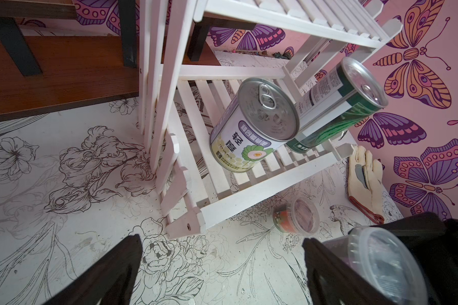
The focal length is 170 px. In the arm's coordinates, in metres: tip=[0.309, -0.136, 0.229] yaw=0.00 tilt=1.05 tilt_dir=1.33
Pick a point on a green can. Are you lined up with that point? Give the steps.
Green can: pixel (348, 95)
Where the gripper would land if lowered straight down: (169, 252)
Offset right in the picture ≈ 0.148 m
Offset up in the picture ≈ 0.144 m
Picture right, in the arm's axes = (cos(yaw), sin(yaw)) = (cos(0.00), sin(0.00)) = (1.000, 0.000)
Picture up, in the arm's axes = (-sin(yaw), cos(yaw)) = (0.000, 1.000)
Move = offset right × picture right + offset up × picture up = 0.148 × (1.000, 0.000) + 0.144 × (0.000, 1.000) = (0.148, 0.144) m
New position = tip + move = (0.309, -0.136) + (0.148, 0.144) = (0.457, 0.008) m
Length of the move = √(0.148² + 0.144²) = 0.206 m
Lined up (within 0.02 m)? 0.206 ≥ 0.02, so no
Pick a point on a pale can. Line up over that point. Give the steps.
Pale can: pixel (258, 124)
Where the gripper would land if lowered straight down: (169, 252)
Offset right in the picture ≈ 0.039 m
Offset up in the picture ≈ 0.095 m
Picture right, in the arm's axes = (cos(yaw), sin(yaw)) = (cos(0.00), sin(0.00)) = (1.000, 0.000)
Picture up, in the arm's axes = (-sin(yaw), cos(yaw)) = (0.000, 1.000)
Move = offset right × picture right + offset up × picture up = 0.039 × (1.000, 0.000) + 0.095 × (0.000, 1.000) = (0.039, 0.095) m
New position = tip + move = (0.309, -0.136) + (0.039, 0.095) = (0.348, -0.041) m
Length of the move = √(0.039² + 0.095²) = 0.103 m
Already lined up (within 0.02 m)? 0.103 ≥ 0.02, so no
